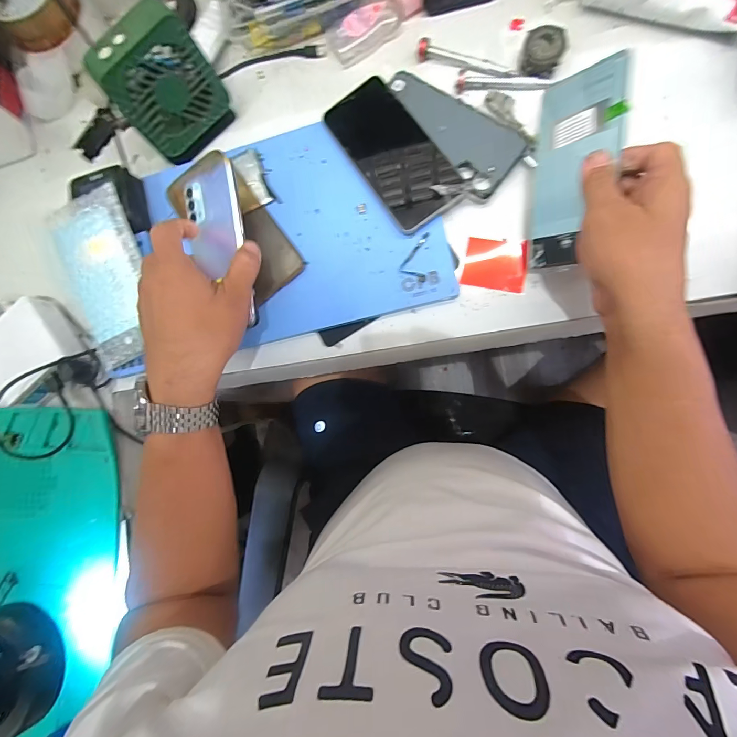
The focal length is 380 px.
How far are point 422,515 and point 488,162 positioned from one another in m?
0.334

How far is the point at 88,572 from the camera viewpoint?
410mm

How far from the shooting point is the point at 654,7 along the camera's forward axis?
13.82 inches

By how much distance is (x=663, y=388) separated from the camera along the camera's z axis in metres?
0.272

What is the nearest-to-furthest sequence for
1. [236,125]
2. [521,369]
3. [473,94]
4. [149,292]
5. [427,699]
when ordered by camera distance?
[427,699], [149,292], [473,94], [236,125], [521,369]

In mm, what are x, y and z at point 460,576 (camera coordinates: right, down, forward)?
(60, 135, 248)

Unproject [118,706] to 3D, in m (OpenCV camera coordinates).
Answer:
(-0.133, 0.180, 0.202)

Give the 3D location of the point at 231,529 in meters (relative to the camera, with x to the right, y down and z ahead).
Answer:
(-0.130, 0.151, 0.358)

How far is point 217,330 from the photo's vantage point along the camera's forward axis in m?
0.302

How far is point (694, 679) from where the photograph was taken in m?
0.177

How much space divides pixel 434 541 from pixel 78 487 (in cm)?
38.8

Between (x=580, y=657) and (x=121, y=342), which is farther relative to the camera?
(x=121, y=342)

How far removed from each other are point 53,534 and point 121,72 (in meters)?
0.474

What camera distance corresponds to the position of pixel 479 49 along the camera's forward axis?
1.272 feet

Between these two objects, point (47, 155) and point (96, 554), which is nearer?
point (96, 554)

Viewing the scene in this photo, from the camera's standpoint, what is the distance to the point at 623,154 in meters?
0.294

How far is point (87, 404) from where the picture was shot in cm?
41.1

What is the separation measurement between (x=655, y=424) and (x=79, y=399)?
0.540 m

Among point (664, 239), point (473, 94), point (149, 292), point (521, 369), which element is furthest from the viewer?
point (521, 369)

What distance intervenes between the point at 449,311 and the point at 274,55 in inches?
14.41

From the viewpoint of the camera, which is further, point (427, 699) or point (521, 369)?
point (521, 369)

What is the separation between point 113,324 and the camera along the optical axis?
0.384 metres

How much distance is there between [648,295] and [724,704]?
0.219 m
